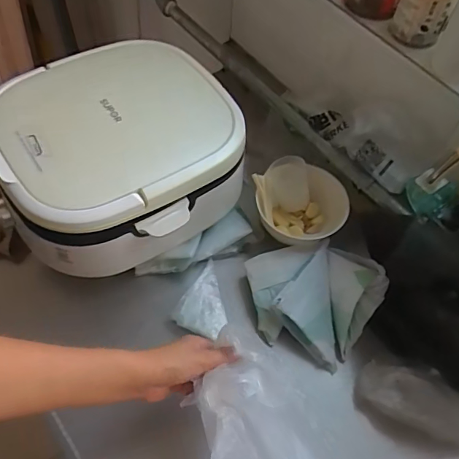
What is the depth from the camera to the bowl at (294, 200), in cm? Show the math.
Edge pixels: (255, 199), (349, 199)
Real size across the view: about 14.1 cm
Apparent size = 349 - 255 = 94 px
Focal length: about 440 px
Depth = focal length * real size / apparent size = 440 * 14.1 / 94 = 66.0 cm
